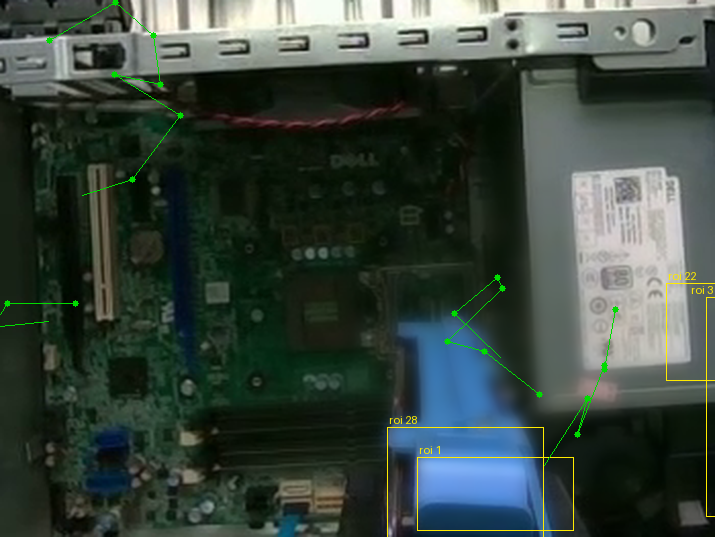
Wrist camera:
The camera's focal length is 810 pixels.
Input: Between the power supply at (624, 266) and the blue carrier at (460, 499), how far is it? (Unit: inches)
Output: 8.4
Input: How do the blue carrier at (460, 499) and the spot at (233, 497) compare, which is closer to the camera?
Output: blue carrier at (460, 499)
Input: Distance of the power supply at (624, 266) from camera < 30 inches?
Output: Yes
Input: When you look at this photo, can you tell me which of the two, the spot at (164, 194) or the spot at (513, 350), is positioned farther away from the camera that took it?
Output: spot at (164, 194)
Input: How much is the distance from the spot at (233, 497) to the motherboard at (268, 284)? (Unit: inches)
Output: 4.8
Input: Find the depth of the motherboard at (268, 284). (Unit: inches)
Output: 18.1
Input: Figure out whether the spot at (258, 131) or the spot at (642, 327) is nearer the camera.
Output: spot at (642, 327)
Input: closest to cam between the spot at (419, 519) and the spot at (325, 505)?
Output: spot at (419, 519)
